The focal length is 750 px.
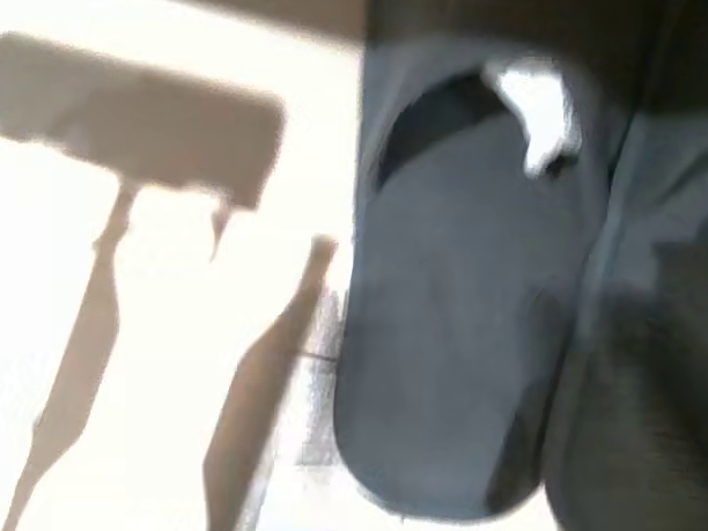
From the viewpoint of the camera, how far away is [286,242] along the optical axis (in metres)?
0.352

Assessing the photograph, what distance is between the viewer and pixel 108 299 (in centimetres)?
36.8

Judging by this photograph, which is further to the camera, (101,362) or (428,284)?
(101,362)

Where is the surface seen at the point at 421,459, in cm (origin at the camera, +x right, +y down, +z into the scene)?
(2.0, 5.8, 21.7)

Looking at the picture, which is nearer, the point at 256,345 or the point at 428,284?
the point at 428,284

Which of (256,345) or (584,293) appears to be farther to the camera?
(256,345)

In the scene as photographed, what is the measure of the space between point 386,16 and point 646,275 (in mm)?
125

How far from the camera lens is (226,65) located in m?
0.285

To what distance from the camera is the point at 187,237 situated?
362 millimetres

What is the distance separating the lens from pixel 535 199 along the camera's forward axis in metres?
0.219

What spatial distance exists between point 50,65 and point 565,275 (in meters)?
0.209

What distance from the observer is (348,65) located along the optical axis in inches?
10.86

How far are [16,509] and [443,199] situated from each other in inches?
10.93

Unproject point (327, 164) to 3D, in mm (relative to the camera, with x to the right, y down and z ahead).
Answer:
(-9, -36, 274)

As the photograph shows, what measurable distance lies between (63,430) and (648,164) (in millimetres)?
293

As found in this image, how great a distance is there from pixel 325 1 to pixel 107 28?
84 mm

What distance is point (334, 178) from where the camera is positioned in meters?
0.273

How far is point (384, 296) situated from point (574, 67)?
8.8 centimetres

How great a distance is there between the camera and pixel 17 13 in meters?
0.304

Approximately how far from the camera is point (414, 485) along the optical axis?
21.7cm

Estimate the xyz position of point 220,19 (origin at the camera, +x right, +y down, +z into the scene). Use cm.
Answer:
(-4.8, -9.0, 28.7)
